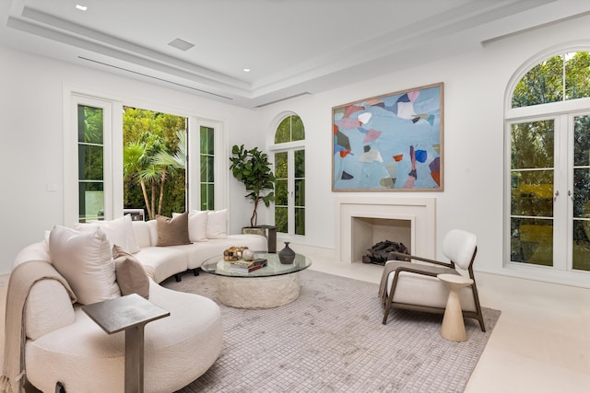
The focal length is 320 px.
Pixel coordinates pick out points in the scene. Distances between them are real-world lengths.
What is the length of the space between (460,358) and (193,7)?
4.01 metres

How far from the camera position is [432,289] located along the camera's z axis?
2688mm

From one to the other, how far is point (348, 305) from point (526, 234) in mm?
2465

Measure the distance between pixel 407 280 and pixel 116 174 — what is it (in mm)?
4352

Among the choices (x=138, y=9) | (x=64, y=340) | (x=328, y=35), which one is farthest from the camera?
(x=328, y=35)

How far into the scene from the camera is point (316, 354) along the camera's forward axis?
2.24 meters

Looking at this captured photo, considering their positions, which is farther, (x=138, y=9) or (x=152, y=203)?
(x=152, y=203)

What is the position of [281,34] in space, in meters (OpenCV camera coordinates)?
(-0.17, -2.04, 3.96)

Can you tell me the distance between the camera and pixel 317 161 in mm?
5723

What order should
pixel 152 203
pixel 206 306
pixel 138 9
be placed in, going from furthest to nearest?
pixel 152 203 > pixel 138 9 > pixel 206 306

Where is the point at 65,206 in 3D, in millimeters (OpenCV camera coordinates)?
(-3102, 137, 4270)

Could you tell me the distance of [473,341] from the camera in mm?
2451

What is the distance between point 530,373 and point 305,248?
4.09m

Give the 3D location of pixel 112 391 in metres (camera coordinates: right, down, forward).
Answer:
(-0.90, 0.96, 1.55)

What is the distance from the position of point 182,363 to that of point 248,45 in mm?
3902

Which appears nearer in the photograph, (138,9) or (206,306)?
(206,306)

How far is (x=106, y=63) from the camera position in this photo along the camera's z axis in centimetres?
432

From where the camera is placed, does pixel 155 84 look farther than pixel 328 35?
Yes

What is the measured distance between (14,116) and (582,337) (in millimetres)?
6304

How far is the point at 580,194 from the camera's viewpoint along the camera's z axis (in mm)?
3512

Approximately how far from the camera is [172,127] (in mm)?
8688

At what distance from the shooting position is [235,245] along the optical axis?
4.68 metres

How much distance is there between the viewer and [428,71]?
4.44 meters
